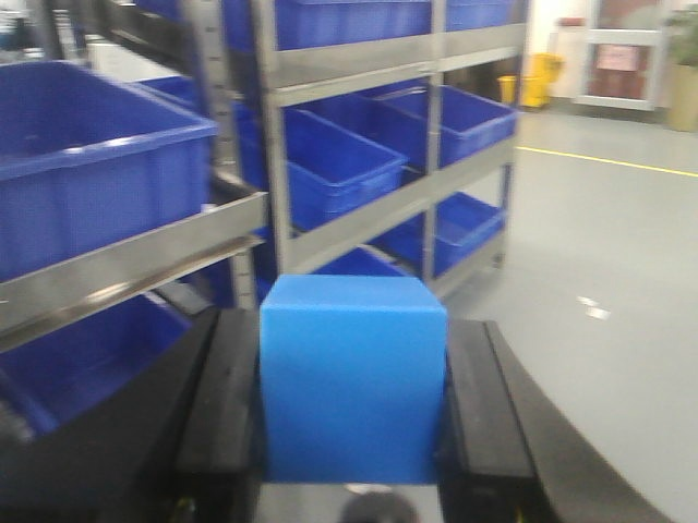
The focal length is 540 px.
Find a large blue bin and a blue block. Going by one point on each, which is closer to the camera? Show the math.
Large blue bin: at (459, 213), depth ≈ 225.2 cm
Blue block: at (352, 369), depth ≈ 9.6 cm
Comparison: 9.6 < 225.2
Closer to the camera: blue block
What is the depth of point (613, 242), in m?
2.503
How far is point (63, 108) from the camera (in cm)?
95.8
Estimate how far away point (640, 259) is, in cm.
234.7
